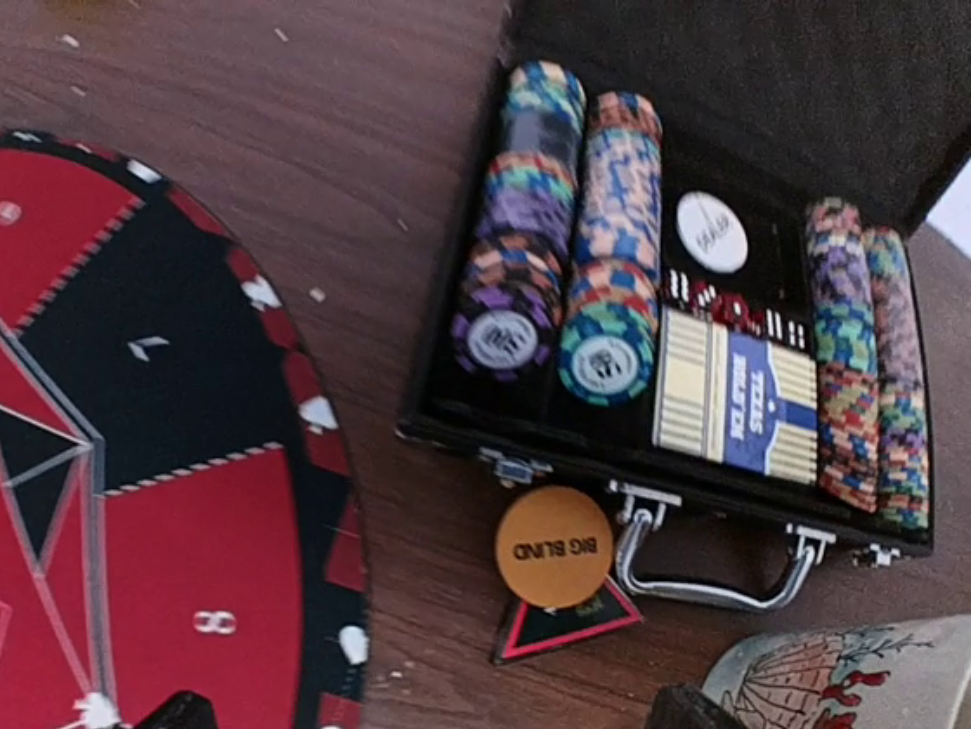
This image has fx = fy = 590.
Told to pick the object farther right in the photo, which should the robot choose: the orange disc or the mug? The mug.
A vertical partition drawn in the image halfway between the orange disc and the shiny metal handle splits the picture in two. Which part holds the orange disc: left or right? Left.
Judged from the camera's view, is the sentence 'the mug is not on the gripper's left' true or false? True.
Dragging both straight at the camera, does the orange disc reach it after the mug? Yes.
